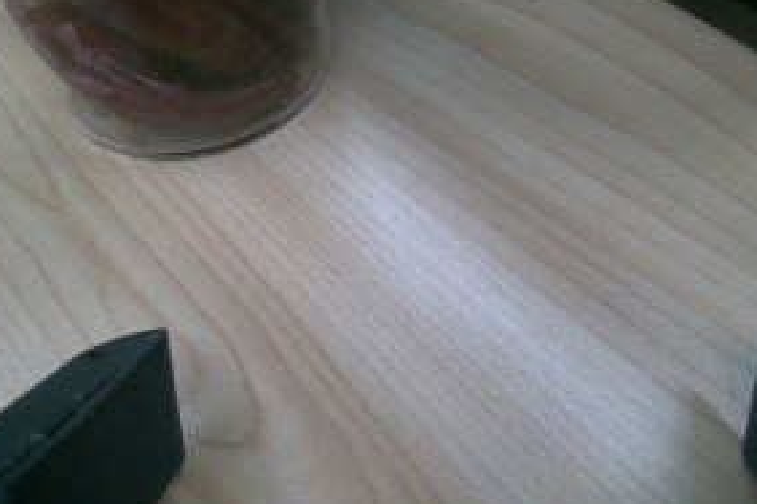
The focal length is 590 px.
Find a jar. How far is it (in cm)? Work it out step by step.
Position in the image: (189, 60)
Endpoints: (55, 69), (323, 69)
Span in the image = 323 - 55 = 268 px
Actual span ≈ 5.3 cm
Depth = focal length · actual span / span in the image = 590 · 5.3 / 268 = 11.7 cm
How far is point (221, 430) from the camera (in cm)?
9.7
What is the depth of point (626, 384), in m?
0.101
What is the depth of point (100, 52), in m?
0.105
